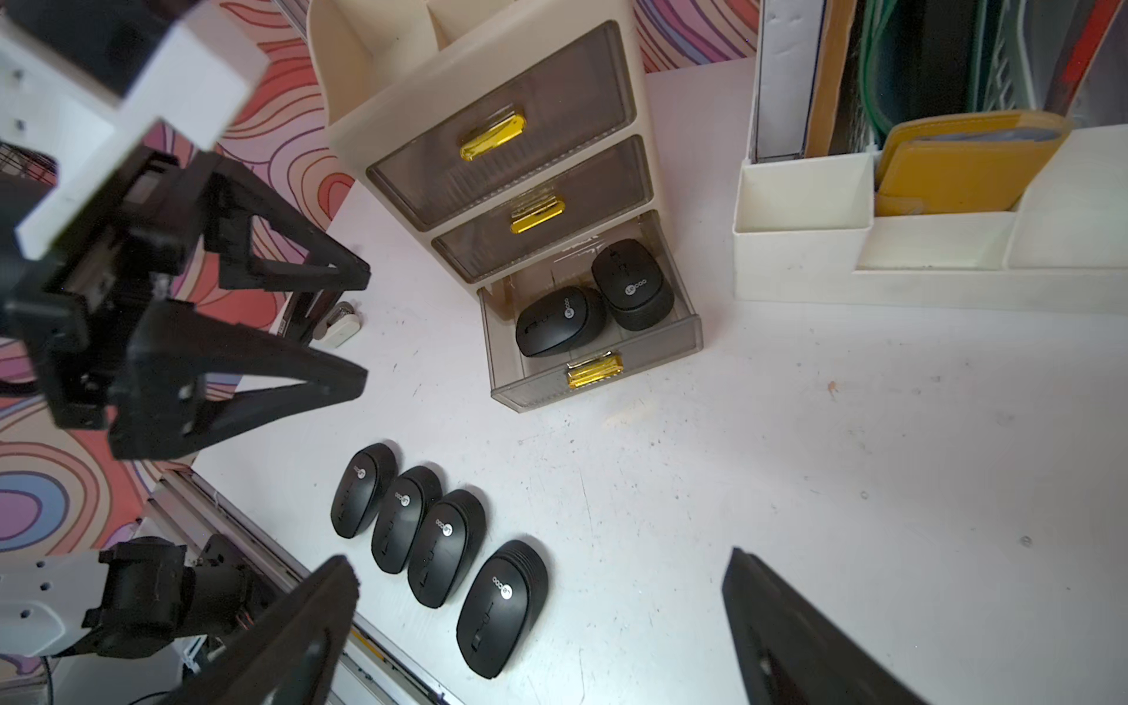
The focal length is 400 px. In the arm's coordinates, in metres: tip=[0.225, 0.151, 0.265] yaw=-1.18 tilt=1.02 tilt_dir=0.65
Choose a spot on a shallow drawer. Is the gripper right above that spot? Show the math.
Shallow drawer: pixel (530, 383)
Going straight down, the gripper lands at: (674, 584)
Gap right in the image ≈ -0.098 m
Gap up in the image ≈ 0.148 m
Image right, in the arm's axes = (cos(yaw), sin(yaw)) = (cos(-1.18), sin(-1.18)) = (0.381, -0.925)
Image up, in the arm's axes = (-sin(yaw), cos(yaw)) = (0.925, 0.381)
Move = gap right * image right + gap up * image up = -0.098 * (0.381, -0.925) + 0.148 * (0.925, 0.381) = (0.100, 0.147) m
New position = tip + move = (0.225, 0.151) + (0.100, 0.147) = (0.325, 0.298) m
Length of the move = sqrt(0.100^2 + 0.147^2) = 0.178 m
Lined up (within 0.02 m)? 0.178 >= 0.02, so no
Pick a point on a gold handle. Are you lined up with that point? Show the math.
Gold handle: pixel (507, 128)
Going straight down, the gripper lands at: (674, 584)
Gap right in the image ≈ -0.057 m
Gap up in the image ≈ 0.269 m
Image right, in the arm's axes = (cos(yaw), sin(yaw)) = (cos(-1.18), sin(-1.18)) = (0.381, -0.925)
Image up, in the arm's axes = (-sin(yaw), cos(yaw)) = (0.925, 0.381)
Move = gap right * image right + gap up * image up = -0.057 * (0.381, -0.925) + 0.269 * (0.925, 0.381) = (0.227, 0.155) m
New position = tip + move = (0.225, 0.151) + (0.227, 0.155) = (0.452, 0.306) m
Length of the move = sqrt(0.227^2 + 0.155^2) = 0.275 m
Lined up (within 0.02 m)? 0.275 >= 0.02, so no
